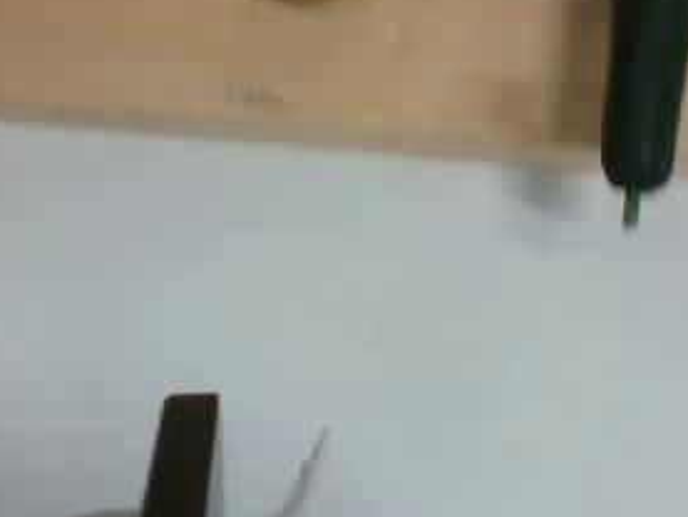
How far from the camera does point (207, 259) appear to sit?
428 millimetres

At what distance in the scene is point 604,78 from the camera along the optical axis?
433 millimetres

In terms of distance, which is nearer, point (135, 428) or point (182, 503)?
point (182, 503)

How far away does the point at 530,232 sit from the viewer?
0.440m

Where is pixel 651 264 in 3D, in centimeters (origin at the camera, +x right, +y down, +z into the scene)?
(9.0, 0.2, 44.3)

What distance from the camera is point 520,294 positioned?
437 mm

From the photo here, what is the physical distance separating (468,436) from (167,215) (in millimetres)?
107

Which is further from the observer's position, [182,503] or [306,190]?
[306,190]

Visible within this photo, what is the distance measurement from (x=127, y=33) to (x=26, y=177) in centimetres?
5.0

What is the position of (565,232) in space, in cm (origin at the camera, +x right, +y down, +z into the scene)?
(6.5, -0.8, 44.1)

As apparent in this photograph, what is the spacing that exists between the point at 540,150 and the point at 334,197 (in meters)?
0.060

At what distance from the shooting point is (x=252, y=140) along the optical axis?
1.419 ft

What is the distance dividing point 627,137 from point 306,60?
0.092 metres

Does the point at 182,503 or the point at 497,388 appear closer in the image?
the point at 182,503

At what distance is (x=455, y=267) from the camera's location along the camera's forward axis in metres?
0.436

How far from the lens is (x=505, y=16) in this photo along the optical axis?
43.5cm

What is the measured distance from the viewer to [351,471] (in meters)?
0.426

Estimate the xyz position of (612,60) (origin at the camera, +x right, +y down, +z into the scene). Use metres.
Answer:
(0.073, -0.054, 0.411)

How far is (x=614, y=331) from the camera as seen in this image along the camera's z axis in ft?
1.441

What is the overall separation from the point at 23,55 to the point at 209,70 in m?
0.052
